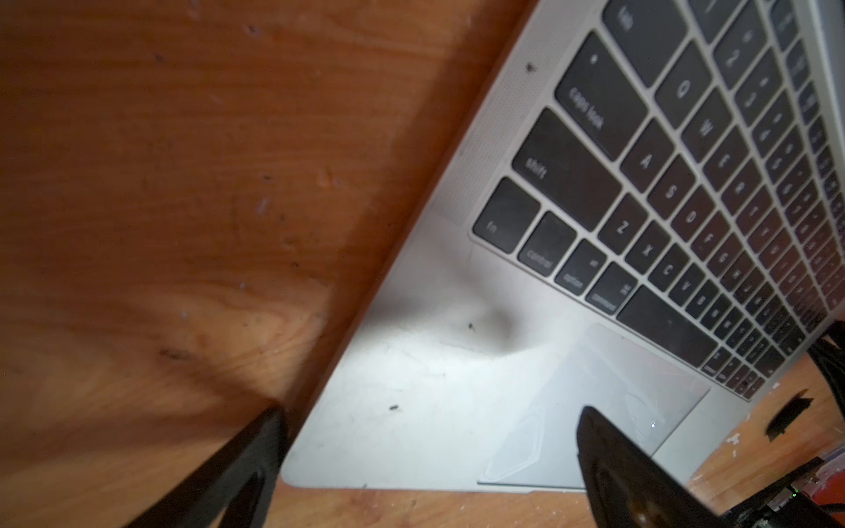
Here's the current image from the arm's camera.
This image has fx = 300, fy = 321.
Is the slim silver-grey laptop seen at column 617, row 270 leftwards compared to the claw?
nope

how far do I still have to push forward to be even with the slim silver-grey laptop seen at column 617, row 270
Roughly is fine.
It's 3 centimetres.

